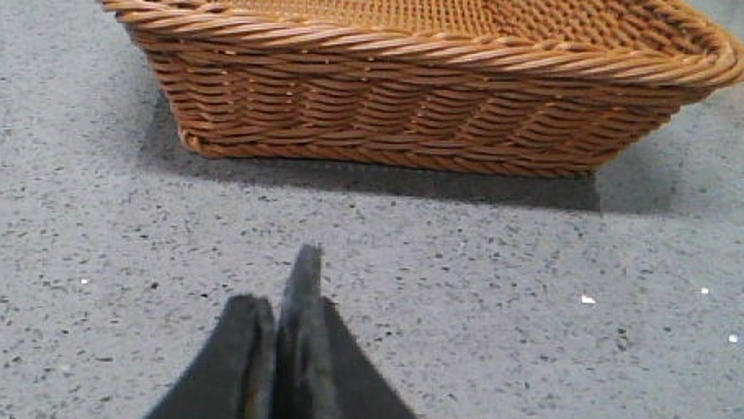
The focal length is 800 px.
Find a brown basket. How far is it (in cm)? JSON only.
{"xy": [491, 23], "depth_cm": 50.0}
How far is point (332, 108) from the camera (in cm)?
30.0
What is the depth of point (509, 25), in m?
0.482
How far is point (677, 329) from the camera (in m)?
0.254
